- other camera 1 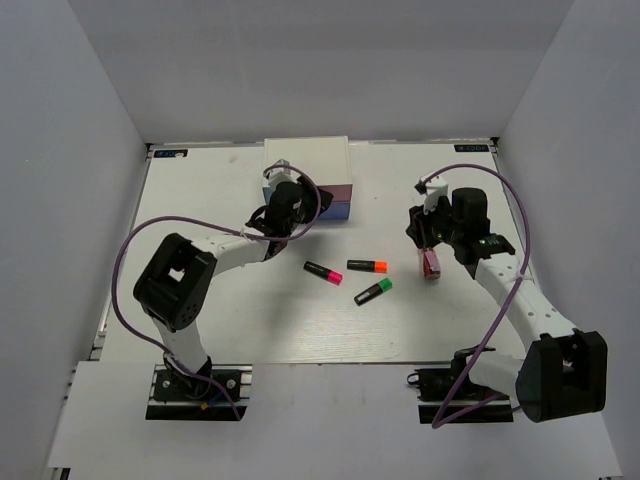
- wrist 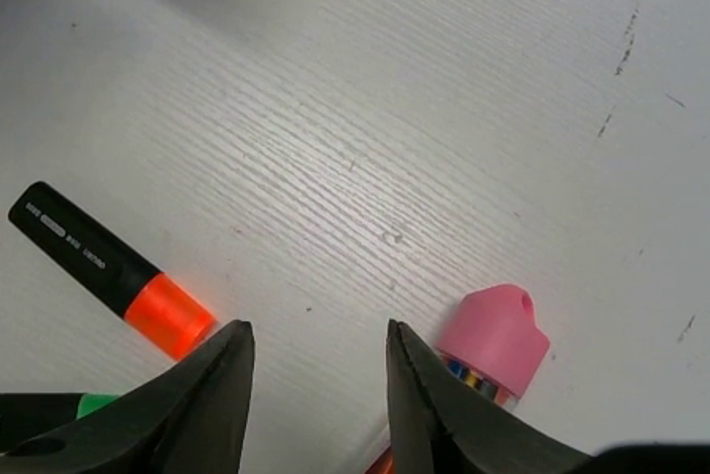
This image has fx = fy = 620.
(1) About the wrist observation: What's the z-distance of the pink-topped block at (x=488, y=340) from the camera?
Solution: 25.2 cm, roughly.
